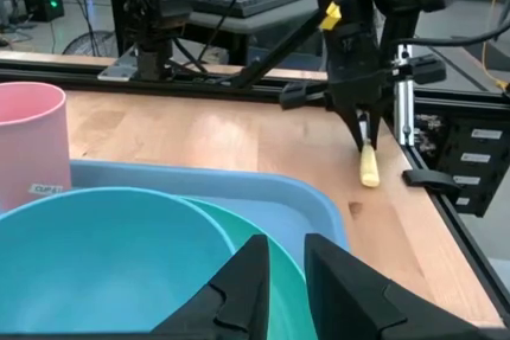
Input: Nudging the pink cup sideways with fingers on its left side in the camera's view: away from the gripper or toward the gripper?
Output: Toward the gripper
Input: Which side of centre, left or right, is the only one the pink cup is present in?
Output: Left
